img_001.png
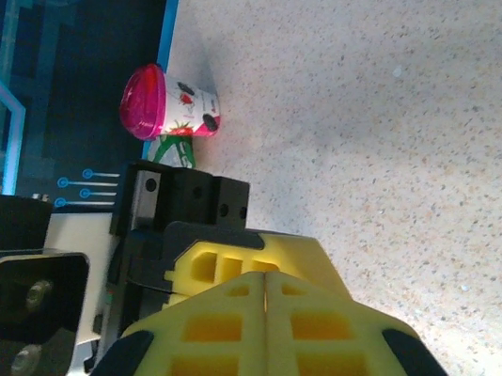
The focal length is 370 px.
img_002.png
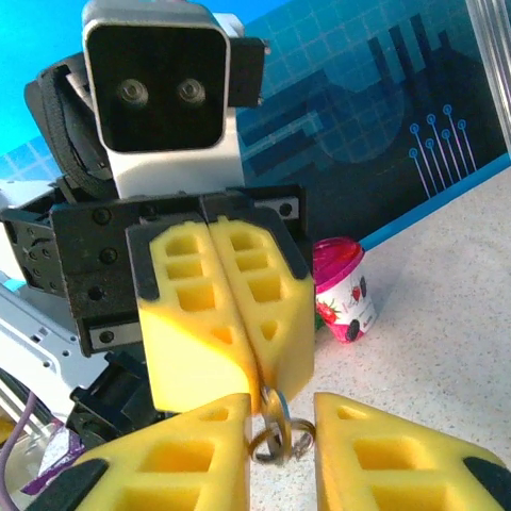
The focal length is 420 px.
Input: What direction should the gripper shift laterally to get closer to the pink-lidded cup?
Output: Right
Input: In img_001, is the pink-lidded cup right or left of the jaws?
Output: Left
